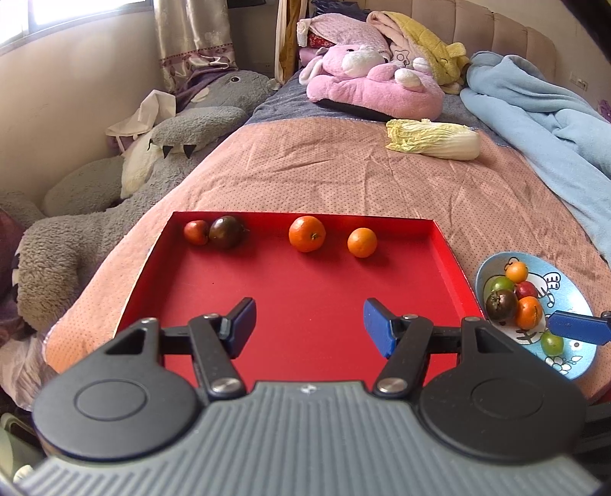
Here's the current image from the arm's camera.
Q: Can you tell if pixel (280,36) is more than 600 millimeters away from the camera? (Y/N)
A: Y.
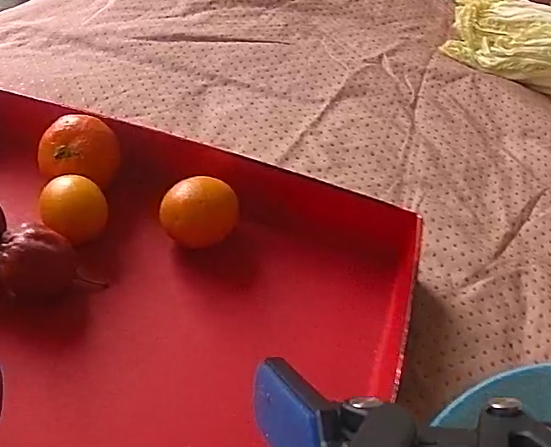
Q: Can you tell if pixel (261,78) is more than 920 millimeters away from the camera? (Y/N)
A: N.
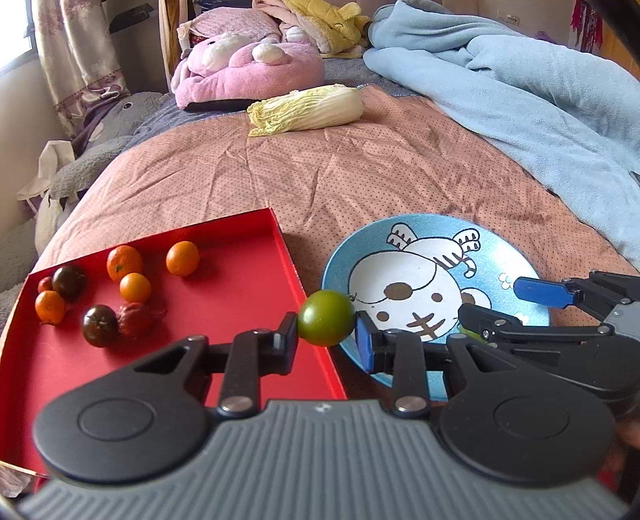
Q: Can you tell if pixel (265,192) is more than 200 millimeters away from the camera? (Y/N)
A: Y.
